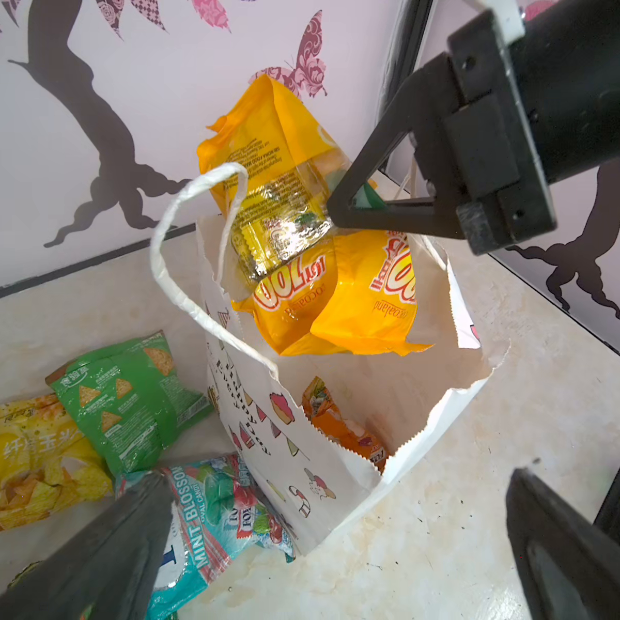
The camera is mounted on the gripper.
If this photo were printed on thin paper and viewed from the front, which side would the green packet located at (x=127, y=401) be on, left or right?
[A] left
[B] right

A

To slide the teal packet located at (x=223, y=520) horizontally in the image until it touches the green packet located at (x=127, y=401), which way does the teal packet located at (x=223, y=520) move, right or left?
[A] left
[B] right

A

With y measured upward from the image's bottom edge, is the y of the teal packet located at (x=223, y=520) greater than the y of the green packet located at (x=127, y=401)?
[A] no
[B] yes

A

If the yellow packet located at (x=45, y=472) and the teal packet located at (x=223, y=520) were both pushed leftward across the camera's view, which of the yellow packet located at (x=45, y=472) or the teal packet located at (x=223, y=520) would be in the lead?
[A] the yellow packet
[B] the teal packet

A

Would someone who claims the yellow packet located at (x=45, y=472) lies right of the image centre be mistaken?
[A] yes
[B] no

A

